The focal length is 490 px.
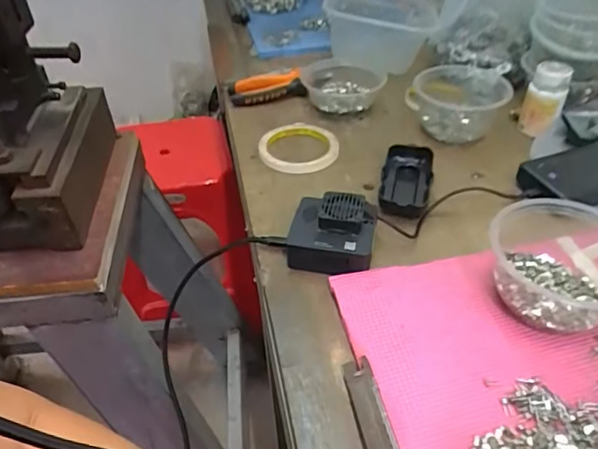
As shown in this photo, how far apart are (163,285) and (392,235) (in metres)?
0.551

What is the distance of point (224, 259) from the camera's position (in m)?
1.094

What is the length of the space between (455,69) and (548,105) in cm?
13.7

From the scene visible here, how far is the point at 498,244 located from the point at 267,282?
0.673 feet

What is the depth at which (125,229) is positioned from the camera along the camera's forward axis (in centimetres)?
67.3

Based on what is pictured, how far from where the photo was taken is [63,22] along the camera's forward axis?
972mm

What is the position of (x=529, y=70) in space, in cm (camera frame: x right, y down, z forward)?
(30.5, -20.3, 65.6)

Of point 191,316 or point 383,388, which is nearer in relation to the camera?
point 383,388

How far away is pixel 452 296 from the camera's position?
1.365 ft

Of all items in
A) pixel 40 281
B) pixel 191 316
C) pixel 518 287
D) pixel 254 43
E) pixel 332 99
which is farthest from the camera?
pixel 191 316

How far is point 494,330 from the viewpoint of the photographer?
39.4cm

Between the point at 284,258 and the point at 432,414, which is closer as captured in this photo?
the point at 432,414

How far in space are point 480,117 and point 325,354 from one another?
0.372 meters

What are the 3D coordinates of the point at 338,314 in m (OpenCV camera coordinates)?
(0.034, 0.076, 0.420)

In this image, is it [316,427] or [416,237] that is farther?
[416,237]

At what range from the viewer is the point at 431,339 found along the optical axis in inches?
15.31

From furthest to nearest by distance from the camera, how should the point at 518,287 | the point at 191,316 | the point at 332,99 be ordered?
the point at 191,316 → the point at 332,99 → the point at 518,287

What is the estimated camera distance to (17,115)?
1.724 ft

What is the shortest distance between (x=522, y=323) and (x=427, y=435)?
128mm

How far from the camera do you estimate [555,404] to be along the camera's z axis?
342 millimetres

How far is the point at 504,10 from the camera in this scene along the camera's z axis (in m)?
0.709

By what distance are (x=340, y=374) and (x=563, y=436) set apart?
15.3 centimetres

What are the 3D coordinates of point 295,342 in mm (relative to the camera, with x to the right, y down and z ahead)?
(-3, 97, 407)
